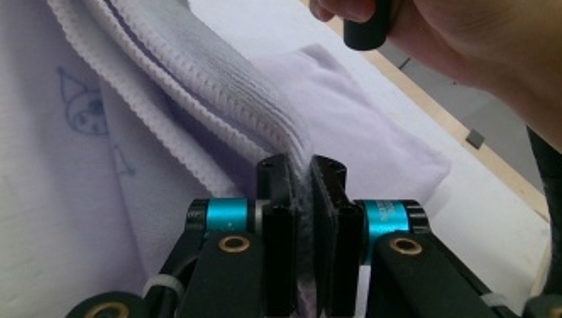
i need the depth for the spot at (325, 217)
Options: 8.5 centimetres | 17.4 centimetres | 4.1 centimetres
8.5 centimetres
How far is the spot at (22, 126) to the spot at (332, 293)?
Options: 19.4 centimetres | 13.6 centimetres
19.4 centimetres
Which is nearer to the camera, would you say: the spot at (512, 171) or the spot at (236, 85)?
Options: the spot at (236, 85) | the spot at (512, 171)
the spot at (236, 85)
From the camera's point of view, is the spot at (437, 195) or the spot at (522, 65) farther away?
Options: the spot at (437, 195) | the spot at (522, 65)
the spot at (437, 195)
